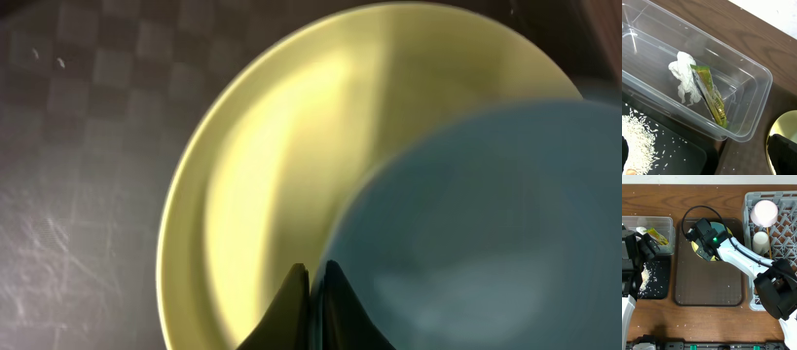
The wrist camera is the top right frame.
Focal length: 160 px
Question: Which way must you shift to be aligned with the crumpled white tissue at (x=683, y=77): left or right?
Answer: Left

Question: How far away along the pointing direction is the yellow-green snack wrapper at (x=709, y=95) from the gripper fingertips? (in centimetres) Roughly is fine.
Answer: 19 cm

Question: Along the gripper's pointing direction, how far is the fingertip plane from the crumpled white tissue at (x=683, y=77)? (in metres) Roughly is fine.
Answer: 0.21 m

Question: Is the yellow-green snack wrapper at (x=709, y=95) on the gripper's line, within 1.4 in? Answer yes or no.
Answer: No

